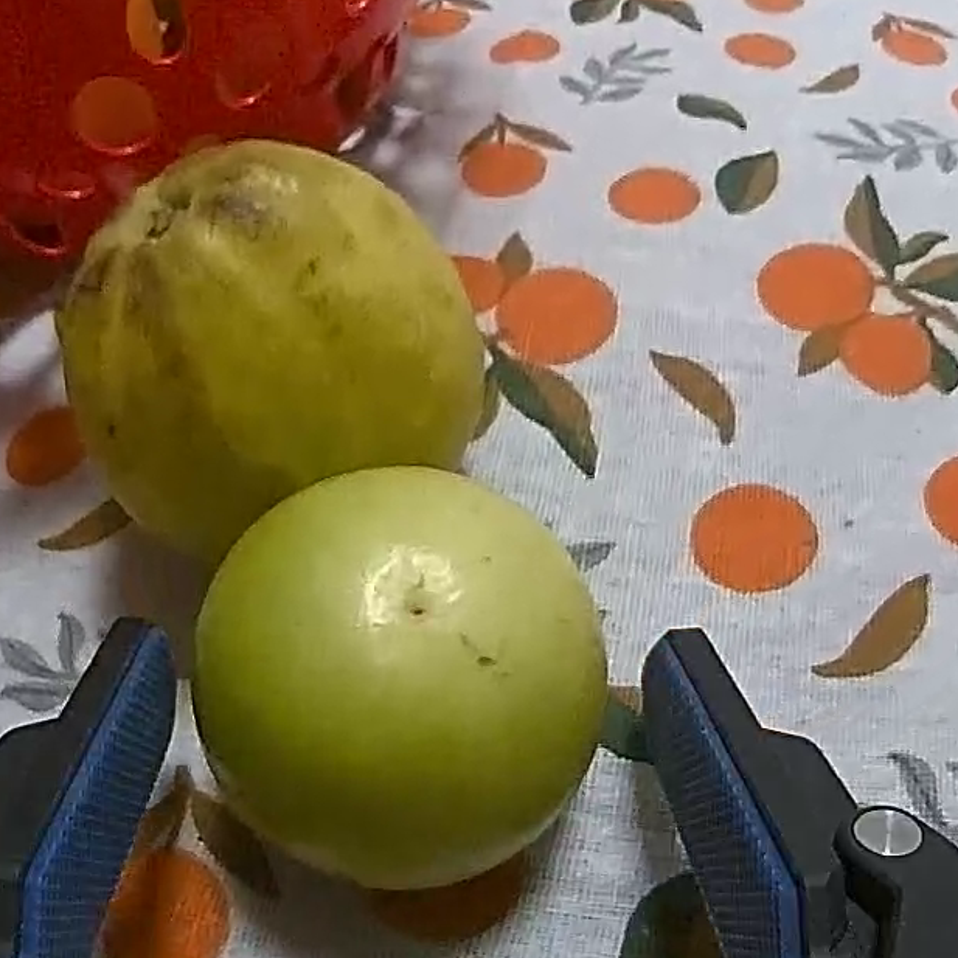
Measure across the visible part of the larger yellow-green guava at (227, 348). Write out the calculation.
Real size ≈ 5.7 cm
Edges: (73, 409), (451, 261)
Apparent size = √((451 − 73)² + (409 − 261)²) = 406 px
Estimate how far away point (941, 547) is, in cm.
13.7
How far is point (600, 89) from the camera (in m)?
0.243
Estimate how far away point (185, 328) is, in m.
0.116
